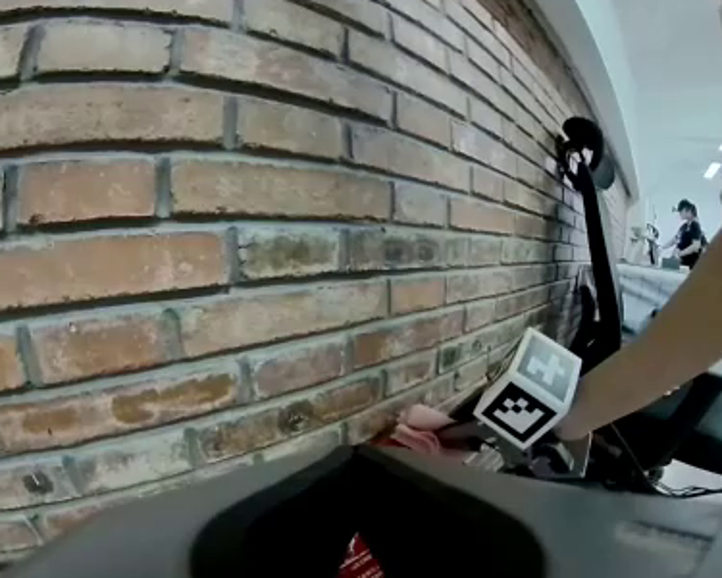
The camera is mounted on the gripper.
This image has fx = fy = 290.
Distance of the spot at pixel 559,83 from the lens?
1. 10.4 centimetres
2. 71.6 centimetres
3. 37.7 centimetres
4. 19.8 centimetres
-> 2.
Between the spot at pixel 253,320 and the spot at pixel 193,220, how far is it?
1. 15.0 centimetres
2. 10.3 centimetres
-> 2.
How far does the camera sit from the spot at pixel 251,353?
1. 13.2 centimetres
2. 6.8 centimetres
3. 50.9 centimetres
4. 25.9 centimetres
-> 4.
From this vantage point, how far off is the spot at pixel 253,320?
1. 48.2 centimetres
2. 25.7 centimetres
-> 2.
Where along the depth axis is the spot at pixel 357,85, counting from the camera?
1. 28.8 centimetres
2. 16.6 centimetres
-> 1.
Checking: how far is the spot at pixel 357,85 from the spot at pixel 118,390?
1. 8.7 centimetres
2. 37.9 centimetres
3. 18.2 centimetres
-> 2.
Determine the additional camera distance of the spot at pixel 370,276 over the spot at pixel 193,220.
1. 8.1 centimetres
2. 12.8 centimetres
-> 2.
